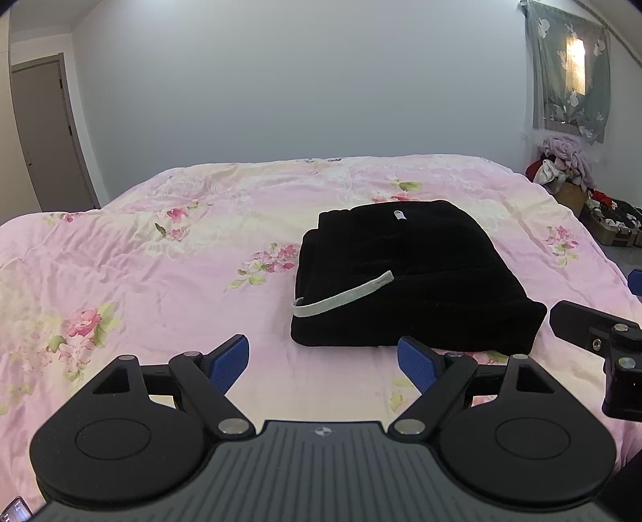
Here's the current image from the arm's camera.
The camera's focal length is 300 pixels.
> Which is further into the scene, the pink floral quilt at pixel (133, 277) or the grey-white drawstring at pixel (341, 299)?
The pink floral quilt.
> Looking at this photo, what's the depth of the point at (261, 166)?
Around 0.914 m.
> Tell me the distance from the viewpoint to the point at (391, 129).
Around 1.823 m.
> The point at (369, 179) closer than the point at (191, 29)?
Yes.
